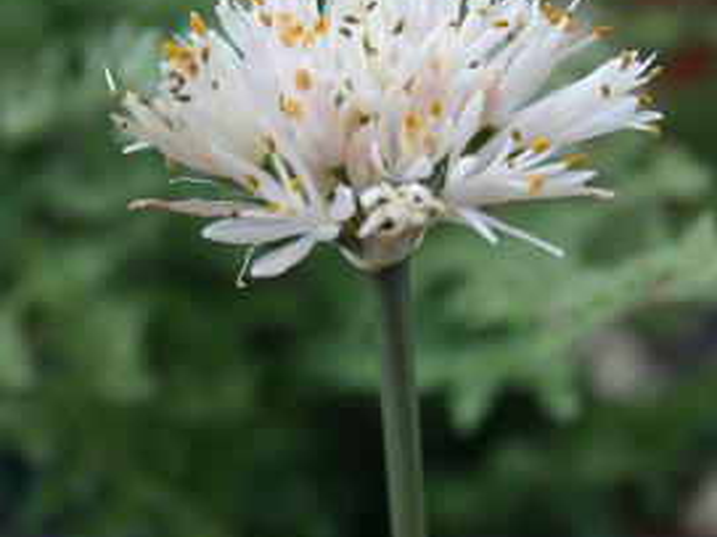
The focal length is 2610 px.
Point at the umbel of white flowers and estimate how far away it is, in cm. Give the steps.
Pixel: (377, 104)
Endpoints: (123, 130), (652, 67)
Apparent size = sqrt((652 - 123)**2 + (130 - 67)**2) = 533 px
True size ~ 5.2 cm
Depth = focal length * true size / apparent size = 2610 * 5.2 / 533 = 25.5 cm
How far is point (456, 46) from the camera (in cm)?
25.5
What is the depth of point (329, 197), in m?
0.25
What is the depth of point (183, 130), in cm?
25.5
